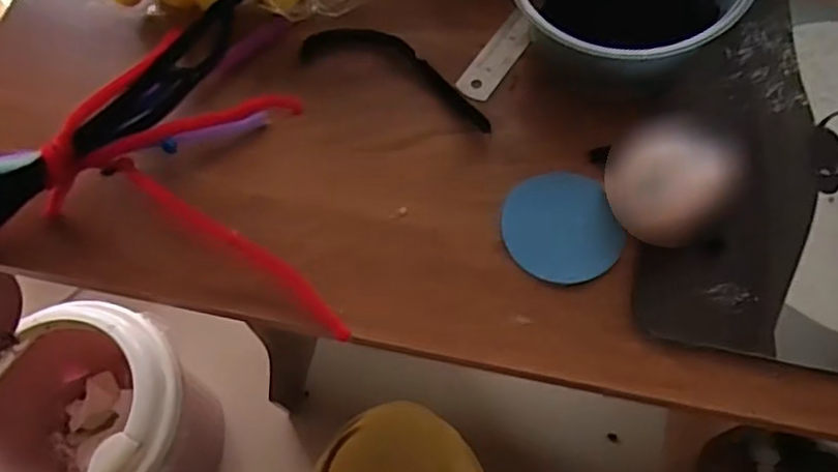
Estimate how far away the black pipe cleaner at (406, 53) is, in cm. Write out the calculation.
Edge pixels: (299, 50), (490, 124)
Real size ≈ 11.0 cm
Size in pixels = √((490 - 299)² + (124 - 50)²) = 205 px
Focal length ≈ 660 px
Distance from the camera = focal length × real size / size in pixels = 660 × 11.0 / 205 = 35.4 cm
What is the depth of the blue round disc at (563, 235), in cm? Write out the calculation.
Edge pixels: (501, 234), (626, 235)
Real size ≈ 6.0 cm
Size in pixels = √((626 - 501)² + (235 - 234)²) = 125 px
Distance from the camera = focal length × real size / size in pixels = 660 × 6.0 / 125 = 31.7 cm
